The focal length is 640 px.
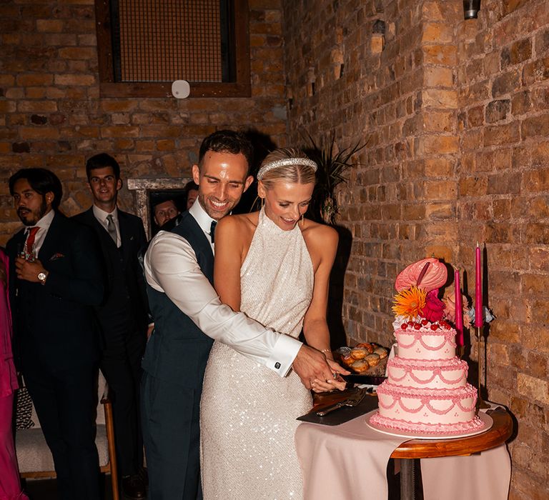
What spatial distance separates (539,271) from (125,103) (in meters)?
4.16

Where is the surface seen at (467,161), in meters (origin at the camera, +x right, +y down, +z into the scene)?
(0.90, -0.41, 3.00)

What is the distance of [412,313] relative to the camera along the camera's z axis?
2.07m

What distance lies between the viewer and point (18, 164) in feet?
18.0

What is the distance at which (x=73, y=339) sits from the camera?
3.42 m

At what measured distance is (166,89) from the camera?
5707 mm

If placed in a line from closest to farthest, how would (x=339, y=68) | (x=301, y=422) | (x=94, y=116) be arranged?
(x=301, y=422), (x=339, y=68), (x=94, y=116)

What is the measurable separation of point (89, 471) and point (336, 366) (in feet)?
6.42

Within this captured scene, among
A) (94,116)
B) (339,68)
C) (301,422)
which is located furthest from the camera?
(94,116)

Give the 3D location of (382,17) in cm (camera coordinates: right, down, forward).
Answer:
(60, -131, 361)

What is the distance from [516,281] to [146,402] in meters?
1.58

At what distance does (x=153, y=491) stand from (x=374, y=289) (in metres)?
1.93

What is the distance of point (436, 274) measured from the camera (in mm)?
2141

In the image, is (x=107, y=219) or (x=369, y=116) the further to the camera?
(x=107, y=219)

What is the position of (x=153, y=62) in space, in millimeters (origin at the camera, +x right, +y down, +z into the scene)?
(-1079, -1671, 5723)

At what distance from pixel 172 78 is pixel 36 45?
3.84ft

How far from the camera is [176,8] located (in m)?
5.72

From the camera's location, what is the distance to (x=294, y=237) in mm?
2361

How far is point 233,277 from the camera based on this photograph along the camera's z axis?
2217 millimetres

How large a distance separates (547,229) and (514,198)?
0.82ft

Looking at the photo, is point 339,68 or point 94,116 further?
point 94,116

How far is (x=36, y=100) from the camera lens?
5.52 metres
